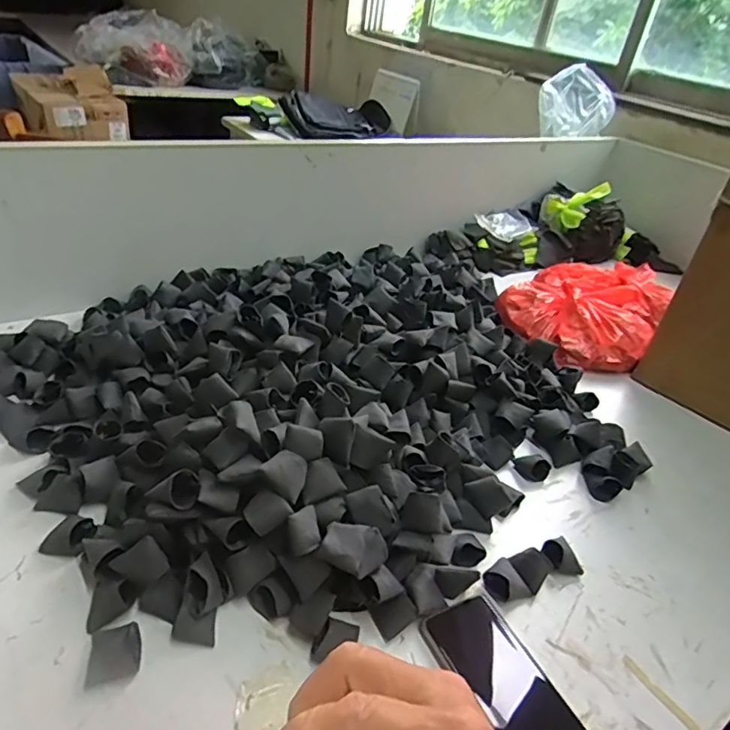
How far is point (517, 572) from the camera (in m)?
0.53
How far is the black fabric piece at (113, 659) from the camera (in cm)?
43.7
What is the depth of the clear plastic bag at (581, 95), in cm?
131.6
